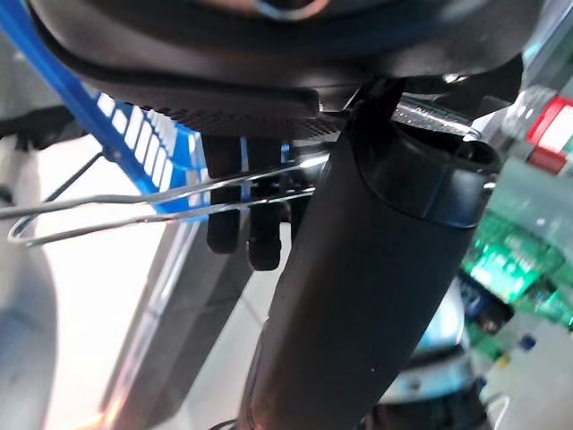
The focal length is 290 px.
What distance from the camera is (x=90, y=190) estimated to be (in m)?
0.659

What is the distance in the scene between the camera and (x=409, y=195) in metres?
0.082

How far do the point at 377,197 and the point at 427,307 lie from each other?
0.043 meters

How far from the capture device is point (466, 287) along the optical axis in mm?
592

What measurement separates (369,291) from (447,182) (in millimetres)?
42

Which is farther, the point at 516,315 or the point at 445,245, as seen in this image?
the point at 516,315

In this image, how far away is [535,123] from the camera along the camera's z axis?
38.1cm

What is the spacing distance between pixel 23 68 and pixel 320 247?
2.133ft

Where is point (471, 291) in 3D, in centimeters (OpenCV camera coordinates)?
(35.7, 15.9, 58.7)

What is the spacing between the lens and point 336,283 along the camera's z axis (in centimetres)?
9.8

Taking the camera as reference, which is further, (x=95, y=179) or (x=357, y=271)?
(x=95, y=179)

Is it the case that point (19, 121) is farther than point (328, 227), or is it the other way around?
point (19, 121)

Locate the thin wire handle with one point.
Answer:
(134, 199)

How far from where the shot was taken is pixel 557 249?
504 millimetres

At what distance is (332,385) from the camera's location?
0.114 metres

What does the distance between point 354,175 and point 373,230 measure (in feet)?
0.058

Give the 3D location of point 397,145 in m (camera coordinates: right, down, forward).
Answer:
(0.028, -0.018, 0.079)

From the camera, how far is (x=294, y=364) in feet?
0.381
